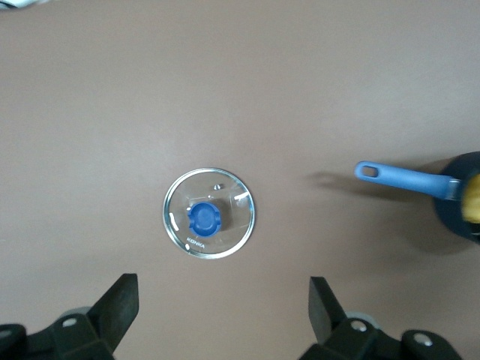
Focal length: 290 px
Input: Drawing a vertical line through the blue knob, how many of the yellow potato and the blue knob lie strictly to its left in the picture: one or none? Answer in JSON.
Output: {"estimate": "none"}
Input: If I drag the blue knob straight away from the yellow potato, which way does it move in the image, left or right? Answer in JSON.
Output: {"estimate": "left"}
